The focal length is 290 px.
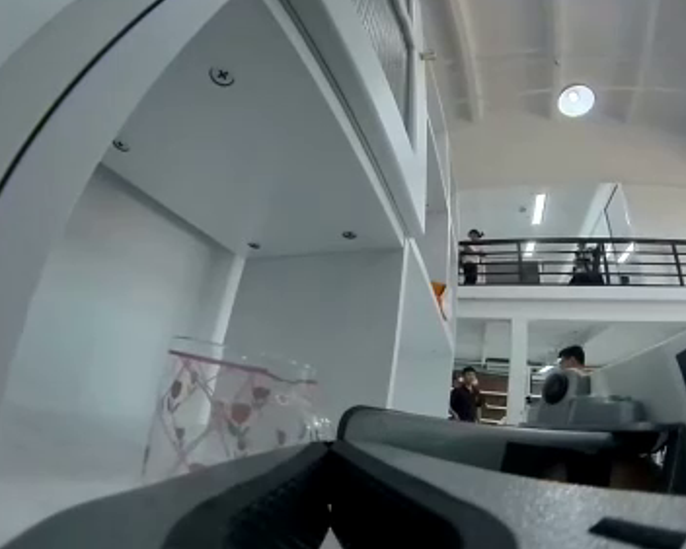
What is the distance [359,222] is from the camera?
27.9 cm

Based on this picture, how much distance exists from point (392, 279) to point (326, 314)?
0.263 feet

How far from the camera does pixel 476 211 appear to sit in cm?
461.6

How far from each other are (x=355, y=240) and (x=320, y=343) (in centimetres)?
11.5

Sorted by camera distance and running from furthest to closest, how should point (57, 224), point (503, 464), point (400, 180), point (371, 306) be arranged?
point (371, 306) → point (400, 180) → point (503, 464) → point (57, 224)

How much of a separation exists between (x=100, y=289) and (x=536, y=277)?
4757 millimetres

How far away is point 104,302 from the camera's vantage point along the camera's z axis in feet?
0.783

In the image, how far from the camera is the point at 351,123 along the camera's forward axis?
0.624 feet

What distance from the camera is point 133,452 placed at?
0.798 feet

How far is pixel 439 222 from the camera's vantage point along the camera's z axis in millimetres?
762

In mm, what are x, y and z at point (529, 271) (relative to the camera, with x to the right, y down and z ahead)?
(2715, -75, 3958)

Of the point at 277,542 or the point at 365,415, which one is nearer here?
the point at 277,542

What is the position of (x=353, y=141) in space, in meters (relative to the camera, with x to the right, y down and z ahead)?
(0.008, -0.091, 0.194)

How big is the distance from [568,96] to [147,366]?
202.52 inches

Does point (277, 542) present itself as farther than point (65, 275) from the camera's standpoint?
No

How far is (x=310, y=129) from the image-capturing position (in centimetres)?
18.1

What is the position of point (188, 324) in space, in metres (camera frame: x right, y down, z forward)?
(-0.191, 0.060, 0.331)

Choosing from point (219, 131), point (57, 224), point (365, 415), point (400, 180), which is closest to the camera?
point (57, 224)

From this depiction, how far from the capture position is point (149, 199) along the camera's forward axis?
0.285 metres

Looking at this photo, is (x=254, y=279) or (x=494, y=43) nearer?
(x=254, y=279)

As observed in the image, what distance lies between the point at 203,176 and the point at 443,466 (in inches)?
10.46

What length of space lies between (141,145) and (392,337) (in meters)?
0.280

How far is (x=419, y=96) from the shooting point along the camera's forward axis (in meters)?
0.363
